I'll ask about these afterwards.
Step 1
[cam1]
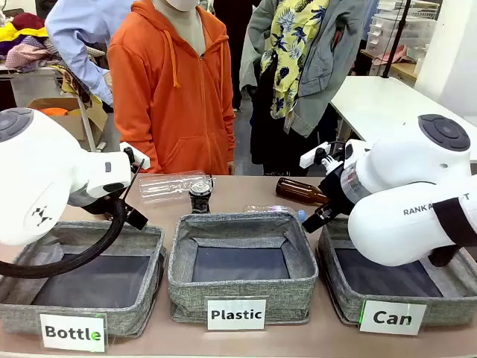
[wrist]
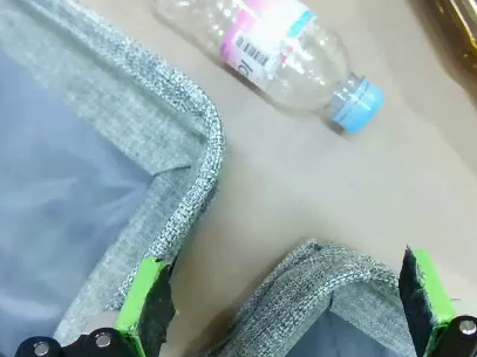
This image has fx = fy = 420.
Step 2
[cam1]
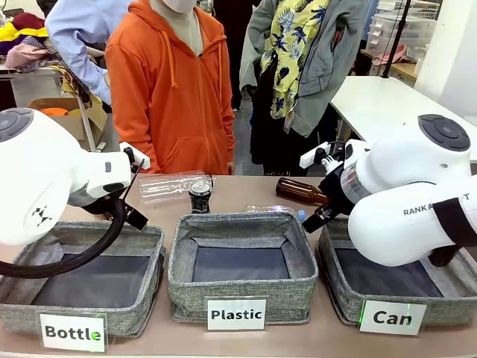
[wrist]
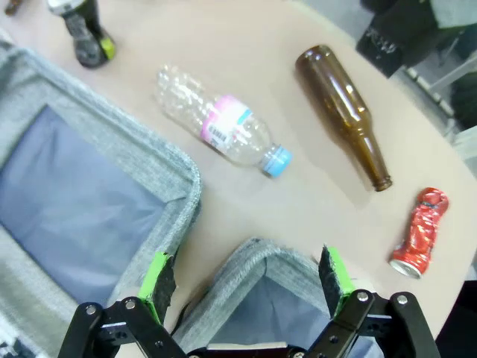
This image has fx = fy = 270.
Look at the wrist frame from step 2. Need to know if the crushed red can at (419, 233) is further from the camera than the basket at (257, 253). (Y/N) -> Y.
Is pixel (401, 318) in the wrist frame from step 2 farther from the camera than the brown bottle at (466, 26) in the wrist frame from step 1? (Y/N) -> N.
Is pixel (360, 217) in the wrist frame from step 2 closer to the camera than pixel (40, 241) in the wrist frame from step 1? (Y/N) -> N.
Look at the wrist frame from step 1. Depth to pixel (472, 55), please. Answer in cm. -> 24.8 cm.
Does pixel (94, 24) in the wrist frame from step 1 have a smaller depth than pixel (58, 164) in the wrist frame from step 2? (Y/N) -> Y.
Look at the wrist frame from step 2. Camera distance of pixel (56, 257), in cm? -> 26.0 cm.
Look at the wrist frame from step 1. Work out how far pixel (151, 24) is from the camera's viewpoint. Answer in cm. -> 26.7 cm.
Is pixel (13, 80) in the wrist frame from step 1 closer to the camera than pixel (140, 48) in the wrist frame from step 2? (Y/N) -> Y.
